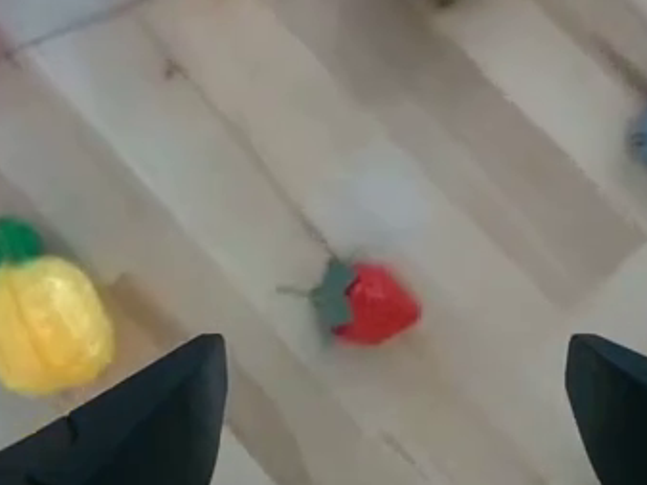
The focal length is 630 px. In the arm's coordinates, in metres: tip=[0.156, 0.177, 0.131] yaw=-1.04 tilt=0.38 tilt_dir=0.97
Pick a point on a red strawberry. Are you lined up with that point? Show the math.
Red strawberry: pixel (368, 307)
Spot straight below the gripper: (443, 294)
Gap right in the image: about -0.026 m
Gap up in the image: about -0.003 m
Image right, in the arm's axes = (cos(yaw), sin(yaw)) = (cos(-1.04), sin(-1.04)) = (0.506, -0.862)
Image up, in the arm's axes = (-sin(yaw), cos(yaw)) = (0.862, 0.506)
Move = gap right * image right + gap up * image up = -0.026 * (0.506, -0.862) + (-0.003) * (0.862, 0.506) = (-0.016, 0.021) m
New position = tip + move = (0.156, 0.177) + (-0.016, 0.021) = (0.140, 0.198) m
Distance to move = sqrt((-0.016)^2 + 0.021^2) = 0.026 m
Lined up (within 0.02 m)? 0.026 >= 0.02, so no
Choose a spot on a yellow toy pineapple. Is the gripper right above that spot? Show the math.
Yellow toy pineapple: pixel (44, 334)
Spot straight below the gripper: (443, 294)
Gap right in the image: about -0.146 m
Gap up in the image: about -0.014 m
Image right, in the arm's axes = (cos(yaw), sin(yaw)) = (cos(-1.04), sin(-1.04)) = (0.506, -0.862)
Image up, in the arm's axes = (-sin(yaw), cos(yaw)) = (0.862, 0.506)
Move = gap right * image right + gap up * image up = -0.146 * (0.506, -0.862) + (-0.014) * (0.862, 0.506) = (-0.086, 0.119) m
New position = tip + move = (0.156, 0.177) + (-0.086, 0.119) = (0.070, 0.296) m
Distance to move = sqrt((-0.086)^2 + 0.119^2) = 0.147 m
Lined up (within 0.02 m)? 0.147 >= 0.02, so no
